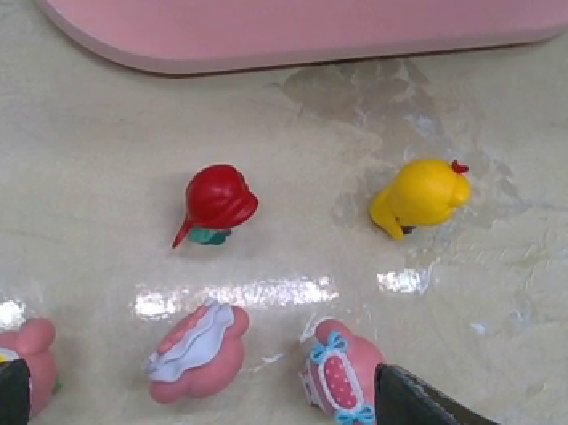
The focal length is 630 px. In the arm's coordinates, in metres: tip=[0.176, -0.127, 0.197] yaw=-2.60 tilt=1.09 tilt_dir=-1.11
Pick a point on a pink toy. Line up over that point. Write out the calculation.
Pink toy: pixel (199, 355)
Spot straight below the gripper: (158, 411)
Error right in the image ≈ 0.015 m
Error up in the image ≈ 0.023 m
Image right, in the arm's axes = (cos(yaw), sin(yaw)) = (cos(-2.60), sin(-2.60)) = (-0.857, -0.516)
Image up, in the arm's axes = (-sin(yaw), cos(yaw)) = (0.516, -0.857)
Move = error right × image right + error up × image up = 0.015 × (-0.857, -0.516) + 0.023 × (0.516, -0.857) = (-0.001, -0.027) m
New position = tip + move = (0.176, -0.127) + (-0.001, -0.027) = (0.175, -0.154) m
Distance to move = √((-0.001)² + (-0.027)²) = 0.027 m
Lined up before the move (within 0.02 m)? 0.027 ≥ 0.02, so no
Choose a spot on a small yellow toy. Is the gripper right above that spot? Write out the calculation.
Small yellow toy: pixel (424, 194)
Spot straight below the gripper: (158, 411)
Error right in the image ≈ 0.133 m
Error up in the image ≈ 0.110 m
Image right, in the arm's axes = (cos(yaw), sin(yaw)) = (cos(-2.60), sin(-2.60)) = (-0.857, -0.516)
Image up, in the arm's axes = (-sin(yaw), cos(yaw)) = (0.516, -0.857)
Move = error right × image right + error up × image up = 0.133 × (-0.857, -0.516) + 0.110 × (0.516, -0.857) = (-0.057, -0.163) m
New position = tip + move = (0.176, -0.127) + (-0.057, -0.163) = (0.119, -0.290) m
Distance to move = √((-0.057)² + (-0.163)²) = 0.173 m
Lined up (within 0.02 m)? 0.173 ≥ 0.02, so no
